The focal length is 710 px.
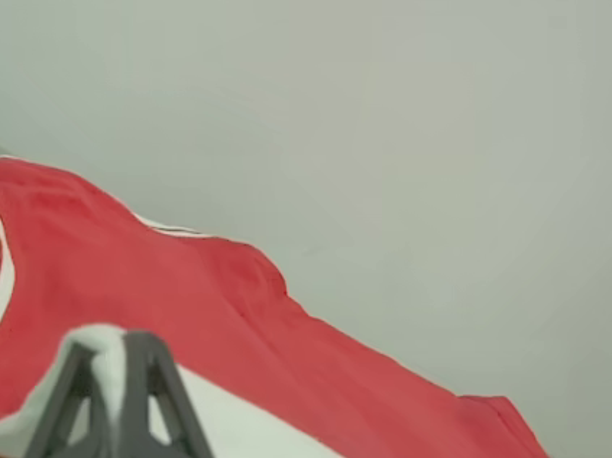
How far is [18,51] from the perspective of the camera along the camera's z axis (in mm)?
517

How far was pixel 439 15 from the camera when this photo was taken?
0.60 m

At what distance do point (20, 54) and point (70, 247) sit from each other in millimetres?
280

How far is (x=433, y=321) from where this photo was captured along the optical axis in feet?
2.42

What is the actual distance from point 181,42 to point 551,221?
14.80 inches

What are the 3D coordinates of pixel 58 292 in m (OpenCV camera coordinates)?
(-0.099, 0.026, 0.274)

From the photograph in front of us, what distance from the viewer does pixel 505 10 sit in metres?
0.61

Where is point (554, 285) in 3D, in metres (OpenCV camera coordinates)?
(0.227, 0.056, 0.752)

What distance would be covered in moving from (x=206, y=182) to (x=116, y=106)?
10.2 cm

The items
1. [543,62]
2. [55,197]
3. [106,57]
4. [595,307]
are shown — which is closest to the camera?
[55,197]

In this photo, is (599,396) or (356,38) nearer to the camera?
(356,38)

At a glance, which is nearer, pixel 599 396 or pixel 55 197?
pixel 55 197

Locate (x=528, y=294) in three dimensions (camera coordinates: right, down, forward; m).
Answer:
(0.204, 0.064, 0.749)

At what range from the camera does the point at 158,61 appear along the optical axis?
1.813 feet

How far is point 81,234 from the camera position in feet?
1.06

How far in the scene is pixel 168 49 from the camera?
551mm

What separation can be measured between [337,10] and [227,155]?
13.7 cm

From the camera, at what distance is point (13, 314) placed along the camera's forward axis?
0.25m

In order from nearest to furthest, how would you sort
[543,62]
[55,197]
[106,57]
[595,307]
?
[55,197] → [106,57] → [543,62] → [595,307]

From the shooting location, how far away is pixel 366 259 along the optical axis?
2.248 feet

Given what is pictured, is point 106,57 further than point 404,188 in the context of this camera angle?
No

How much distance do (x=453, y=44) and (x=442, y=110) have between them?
0.175 ft
